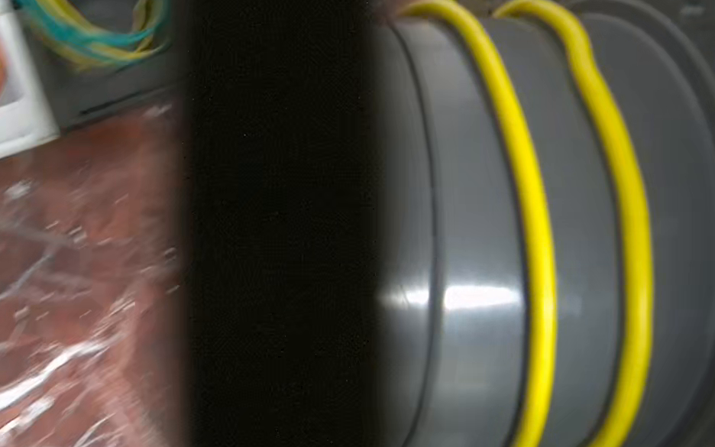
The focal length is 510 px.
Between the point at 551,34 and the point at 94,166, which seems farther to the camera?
the point at 94,166

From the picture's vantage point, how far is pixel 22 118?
289mm

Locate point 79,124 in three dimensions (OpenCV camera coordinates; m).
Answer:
(-0.187, -0.062, 0.317)

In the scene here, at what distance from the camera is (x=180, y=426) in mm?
323

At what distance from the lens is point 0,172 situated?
0.31 m

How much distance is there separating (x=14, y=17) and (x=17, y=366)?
7.88 inches

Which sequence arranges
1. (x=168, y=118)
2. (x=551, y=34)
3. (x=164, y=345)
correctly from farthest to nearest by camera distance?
1. (x=168, y=118)
2. (x=164, y=345)
3. (x=551, y=34)

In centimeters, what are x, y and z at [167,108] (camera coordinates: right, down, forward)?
(-14.4, -8.1, 36.8)

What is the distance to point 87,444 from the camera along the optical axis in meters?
0.30

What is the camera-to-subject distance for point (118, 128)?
353 millimetres

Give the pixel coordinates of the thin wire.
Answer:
[536, 215]

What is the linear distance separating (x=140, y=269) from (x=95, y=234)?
39 millimetres

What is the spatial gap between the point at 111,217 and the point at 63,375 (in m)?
0.10

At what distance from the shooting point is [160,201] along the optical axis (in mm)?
352

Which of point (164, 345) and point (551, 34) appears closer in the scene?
point (551, 34)

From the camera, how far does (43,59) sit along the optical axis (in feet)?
0.91

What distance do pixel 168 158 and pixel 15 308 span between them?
0.464ft

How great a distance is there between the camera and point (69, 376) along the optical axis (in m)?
0.30
